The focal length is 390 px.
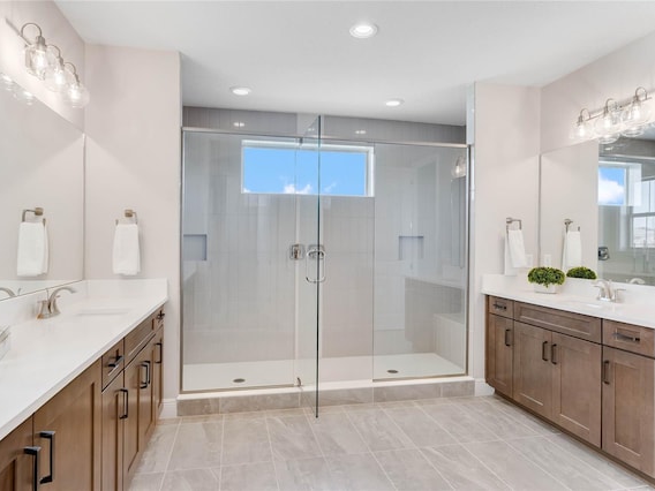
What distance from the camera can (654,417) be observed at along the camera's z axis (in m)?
2.00

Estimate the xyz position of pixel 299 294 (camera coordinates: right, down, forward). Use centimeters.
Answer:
(-25, 43, 338)

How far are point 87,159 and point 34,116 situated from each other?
636 millimetres

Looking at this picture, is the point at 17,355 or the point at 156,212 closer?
the point at 17,355

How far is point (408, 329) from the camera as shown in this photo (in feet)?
12.2

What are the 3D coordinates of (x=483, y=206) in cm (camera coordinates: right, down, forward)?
(132, -33, 334)

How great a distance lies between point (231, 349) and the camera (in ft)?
11.1

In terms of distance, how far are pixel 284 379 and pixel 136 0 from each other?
281cm

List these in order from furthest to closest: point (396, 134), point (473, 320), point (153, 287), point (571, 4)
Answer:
point (396, 134), point (473, 320), point (153, 287), point (571, 4)

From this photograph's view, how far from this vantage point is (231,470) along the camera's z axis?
6.96 feet

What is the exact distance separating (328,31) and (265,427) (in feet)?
8.75

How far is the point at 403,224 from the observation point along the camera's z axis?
11.9 ft

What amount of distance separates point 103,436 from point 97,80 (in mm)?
2343

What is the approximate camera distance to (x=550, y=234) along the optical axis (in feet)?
10.8

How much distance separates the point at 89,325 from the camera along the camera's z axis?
1.81 meters

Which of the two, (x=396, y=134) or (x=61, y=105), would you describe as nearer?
(x=61, y=105)

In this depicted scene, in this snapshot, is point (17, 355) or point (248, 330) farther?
point (248, 330)

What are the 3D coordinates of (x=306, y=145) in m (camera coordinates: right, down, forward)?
(-0.18, -0.82, 3.18)

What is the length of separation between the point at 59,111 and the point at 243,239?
160cm

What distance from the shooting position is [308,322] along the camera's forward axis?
3232 mm

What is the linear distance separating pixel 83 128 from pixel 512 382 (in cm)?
361

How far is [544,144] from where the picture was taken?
3396 mm

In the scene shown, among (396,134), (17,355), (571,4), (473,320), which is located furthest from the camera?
(396,134)
